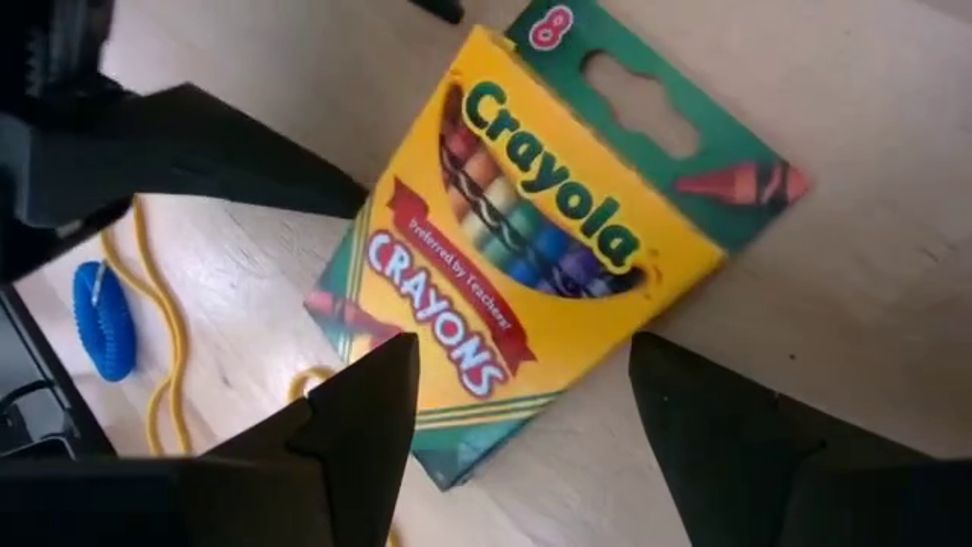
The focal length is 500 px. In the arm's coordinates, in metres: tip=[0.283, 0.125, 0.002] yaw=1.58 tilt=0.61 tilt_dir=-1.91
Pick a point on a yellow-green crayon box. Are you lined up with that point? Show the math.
Yellow-green crayon box: at (517, 274)
Spot straight below the gripper: (541, 349)
Offset right in the picture ≈ -0.007 m
Offset up in the picture ≈ 0.017 m
Picture right, in the arm's axes = (cos(yaw), sin(yaw)) = (cos(1.58), sin(1.58)) = (-0.009, 1.000)
Picture up, in the arm's axes = (-sin(yaw), cos(yaw)) = (-1.000, -0.009)
Move = offset right × picture right + offset up × picture up = -0.007 × (-0.009, 1.000) + 0.017 × (-1.000, -0.009) = (-0.017, -0.007) m
Goal = tip + move = (0.283, 0.125) + (-0.017, -0.007) = (0.266, 0.118) m
Length of the move = √((-0.017)² + (-0.007)²) = 0.018 m
Lined up (within 0.02 m)? 0.018 < 0.02, so yes
